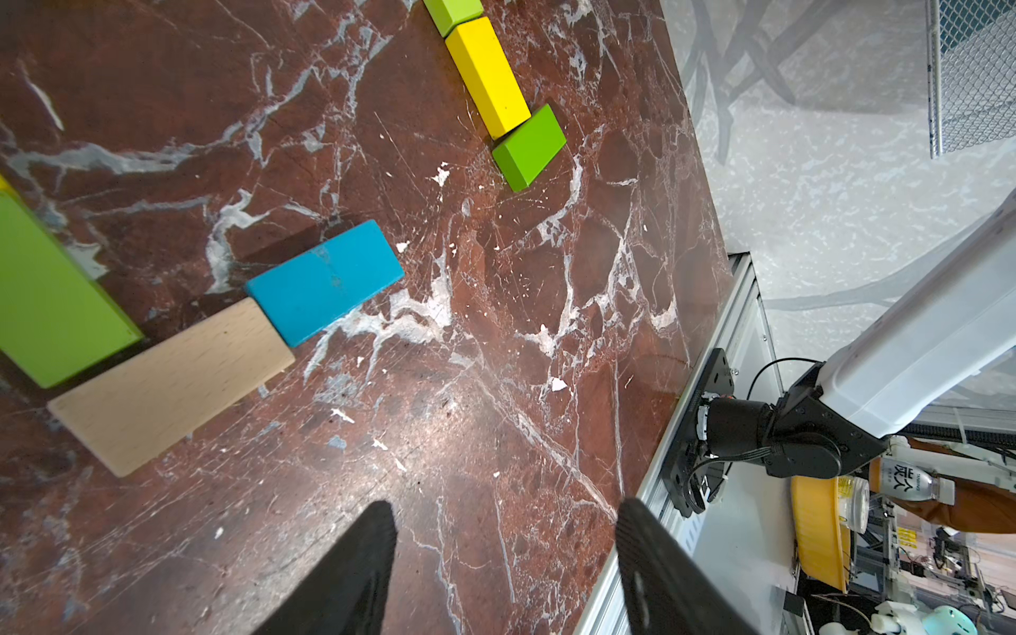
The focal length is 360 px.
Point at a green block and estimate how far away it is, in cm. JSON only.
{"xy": [531, 146], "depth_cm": 24.4}
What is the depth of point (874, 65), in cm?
40.6
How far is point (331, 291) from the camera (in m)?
0.16
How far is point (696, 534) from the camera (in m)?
0.41
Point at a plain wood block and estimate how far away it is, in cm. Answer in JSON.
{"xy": [132, 411], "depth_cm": 11.5}
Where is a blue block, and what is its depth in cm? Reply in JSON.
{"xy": [315, 287], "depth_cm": 15.2}
